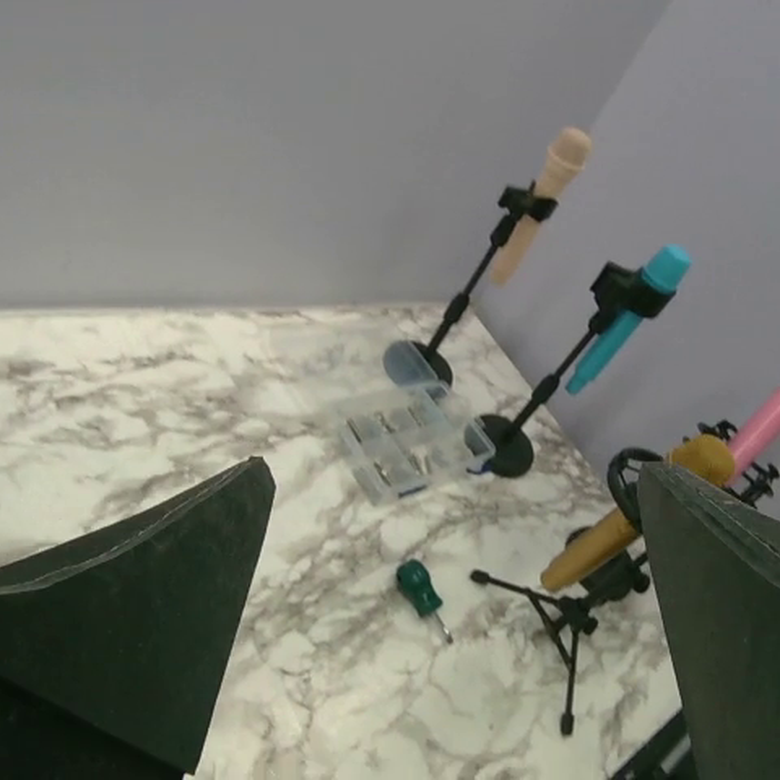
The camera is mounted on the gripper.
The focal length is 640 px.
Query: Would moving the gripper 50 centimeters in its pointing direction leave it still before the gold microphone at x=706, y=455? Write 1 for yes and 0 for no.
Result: 0
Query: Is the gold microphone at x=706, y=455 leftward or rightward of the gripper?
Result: right
